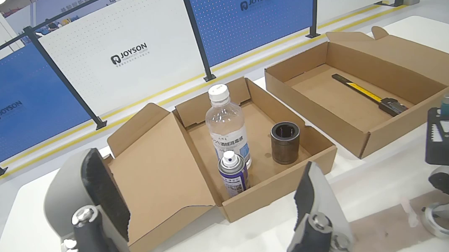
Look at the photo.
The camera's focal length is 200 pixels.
Which of the two, the yellow-and-black caliper or the black cylinder, is further from the camera?
The yellow-and-black caliper.

the black cylinder how wide
Write numbers in words.
Five centimetres.

what is distance of the small spray can to the camera
Write numbers in words.
Thirty-one centimetres.

